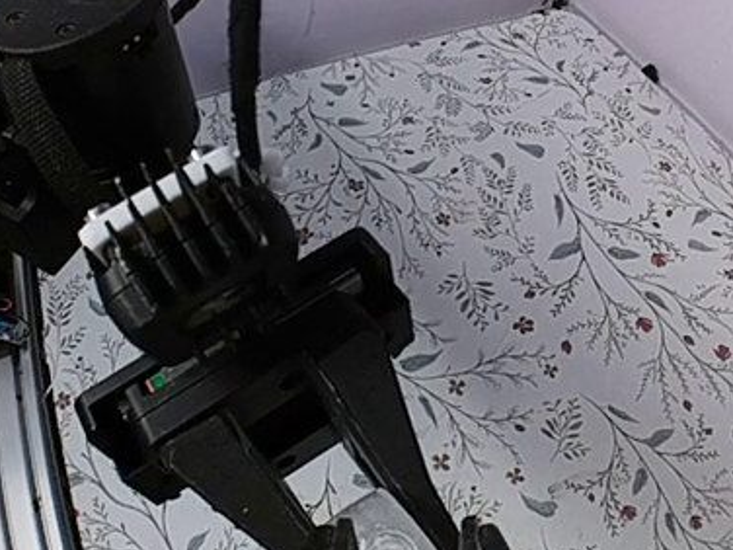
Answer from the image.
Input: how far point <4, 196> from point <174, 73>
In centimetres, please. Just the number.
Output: 10.6
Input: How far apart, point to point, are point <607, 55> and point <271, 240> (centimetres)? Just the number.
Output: 76.2
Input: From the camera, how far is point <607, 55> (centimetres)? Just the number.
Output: 75.1
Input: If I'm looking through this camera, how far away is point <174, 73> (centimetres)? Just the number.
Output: 19.6
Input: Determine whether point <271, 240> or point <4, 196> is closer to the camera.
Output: point <271, 240>
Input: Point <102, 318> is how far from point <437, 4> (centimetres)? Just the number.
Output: 57.7
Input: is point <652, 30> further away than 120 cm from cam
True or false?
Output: False
